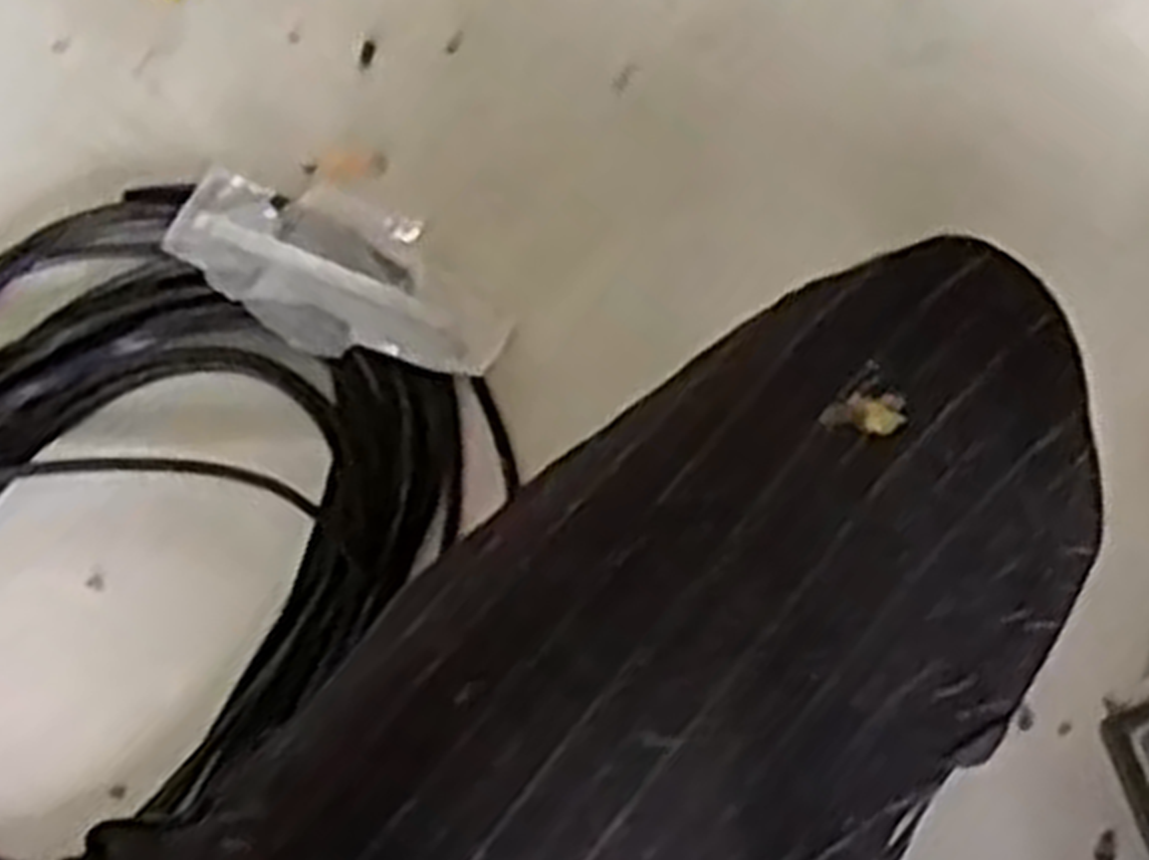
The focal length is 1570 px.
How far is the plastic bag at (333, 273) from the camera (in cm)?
93.6
